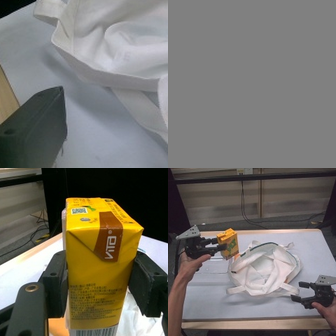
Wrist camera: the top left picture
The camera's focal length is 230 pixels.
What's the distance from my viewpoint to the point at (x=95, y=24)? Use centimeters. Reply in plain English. The range from the camera to the point at (x=95, y=24) is 29.5 cm.
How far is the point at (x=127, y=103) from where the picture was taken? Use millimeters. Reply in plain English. Measured from the camera, the point at (x=127, y=103) is 226 mm away.
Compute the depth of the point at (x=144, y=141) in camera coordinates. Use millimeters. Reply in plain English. The camera sees the point at (x=144, y=141) at a depth of 191 mm.
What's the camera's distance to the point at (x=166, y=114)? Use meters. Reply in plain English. Relative to the camera, the point at (x=166, y=114) sits at a depth of 0.124 m.
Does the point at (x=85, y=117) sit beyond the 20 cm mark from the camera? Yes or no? Yes
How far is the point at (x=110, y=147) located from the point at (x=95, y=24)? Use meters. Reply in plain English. From the point at (x=110, y=147) to the point at (x=95, y=24) it is 0.160 m.
